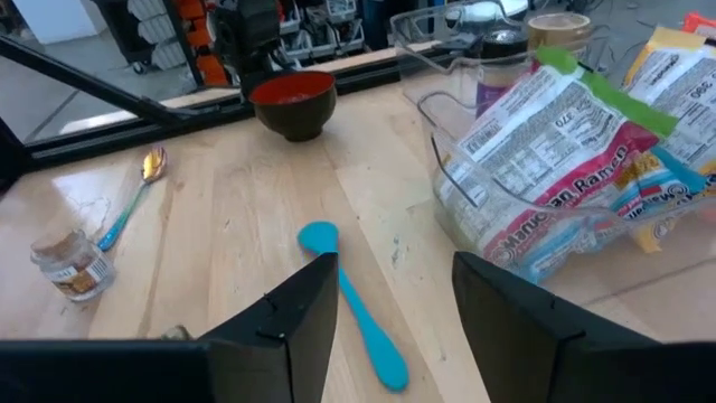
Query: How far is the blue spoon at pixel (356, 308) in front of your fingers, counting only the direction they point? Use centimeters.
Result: 12.0 cm
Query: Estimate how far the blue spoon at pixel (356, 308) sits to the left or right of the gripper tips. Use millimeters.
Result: 13 mm left
